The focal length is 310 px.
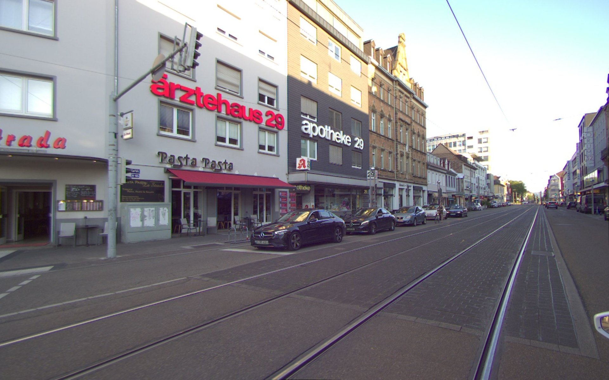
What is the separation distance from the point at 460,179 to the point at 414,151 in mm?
35372

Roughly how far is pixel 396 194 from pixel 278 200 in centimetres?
2187

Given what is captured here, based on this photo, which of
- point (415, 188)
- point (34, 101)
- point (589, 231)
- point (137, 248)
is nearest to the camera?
point (137, 248)

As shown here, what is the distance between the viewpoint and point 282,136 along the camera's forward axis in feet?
72.7

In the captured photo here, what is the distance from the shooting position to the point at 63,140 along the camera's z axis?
12.2 m

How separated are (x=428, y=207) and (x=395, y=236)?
1887 cm

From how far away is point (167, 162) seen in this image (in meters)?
15.1

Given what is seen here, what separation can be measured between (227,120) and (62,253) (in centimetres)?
1085

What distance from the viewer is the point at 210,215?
54.9 ft

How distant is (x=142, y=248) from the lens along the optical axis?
11.1 meters

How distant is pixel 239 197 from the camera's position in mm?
19012

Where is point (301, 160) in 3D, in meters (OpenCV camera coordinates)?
(-0.39, -2.16, 22.16)

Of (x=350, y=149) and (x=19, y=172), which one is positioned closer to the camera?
(x=19, y=172)

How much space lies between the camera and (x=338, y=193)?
32.2 m

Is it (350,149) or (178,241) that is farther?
(350,149)

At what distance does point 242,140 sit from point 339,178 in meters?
9.15

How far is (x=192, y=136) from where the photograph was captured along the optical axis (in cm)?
1628

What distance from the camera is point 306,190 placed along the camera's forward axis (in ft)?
80.7

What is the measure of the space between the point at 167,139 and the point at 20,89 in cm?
544

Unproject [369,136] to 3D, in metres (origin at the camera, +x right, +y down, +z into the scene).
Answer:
(6.81, -5.79, 33.73)

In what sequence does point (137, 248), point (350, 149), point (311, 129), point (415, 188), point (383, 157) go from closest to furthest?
point (137, 248) → point (311, 129) → point (350, 149) → point (383, 157) → point (415, 188)

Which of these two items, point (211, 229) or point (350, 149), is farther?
point (350, 149)

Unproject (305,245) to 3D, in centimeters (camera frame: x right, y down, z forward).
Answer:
(-5, 181, 1101)
